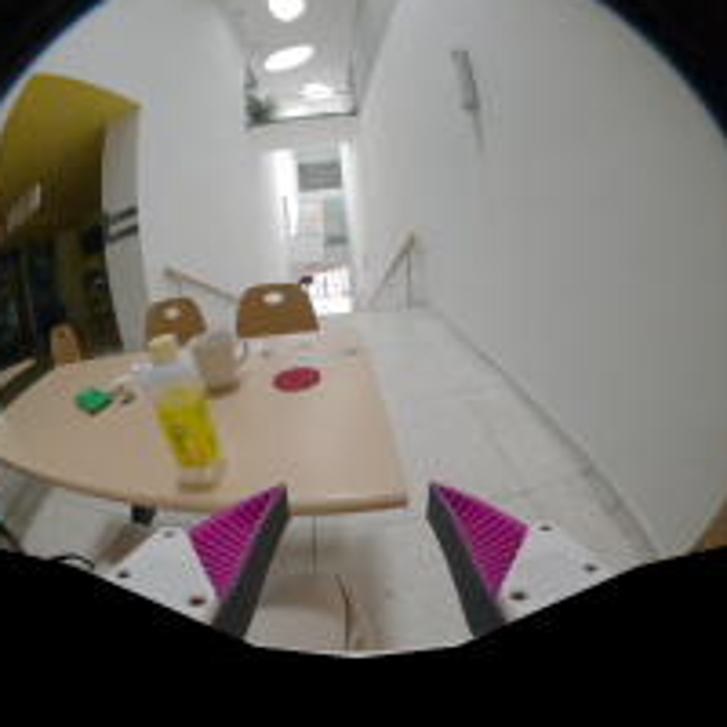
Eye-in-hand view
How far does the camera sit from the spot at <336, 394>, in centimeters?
around 51.7 centimeters
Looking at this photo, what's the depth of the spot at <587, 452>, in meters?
around 1.278 meters
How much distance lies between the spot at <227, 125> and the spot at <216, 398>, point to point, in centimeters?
around 610.2 centimeters
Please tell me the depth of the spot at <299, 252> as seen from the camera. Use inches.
around 243.4 inches
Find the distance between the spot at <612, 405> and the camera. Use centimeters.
around 109.3 centimeters
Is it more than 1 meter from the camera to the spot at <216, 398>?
no
